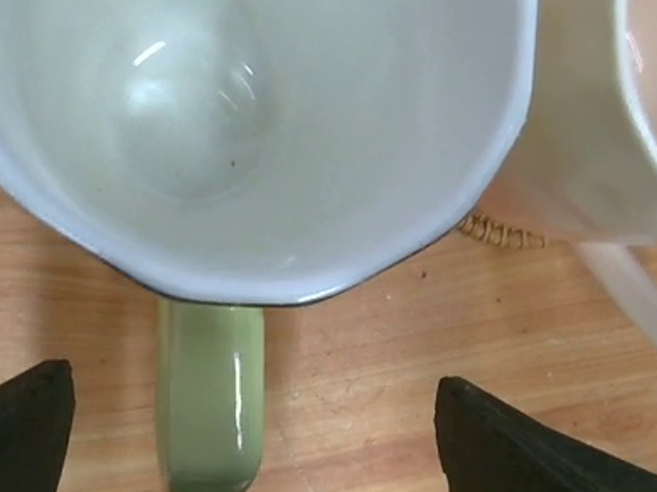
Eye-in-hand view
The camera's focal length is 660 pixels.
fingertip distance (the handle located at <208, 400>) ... 5 centimetres
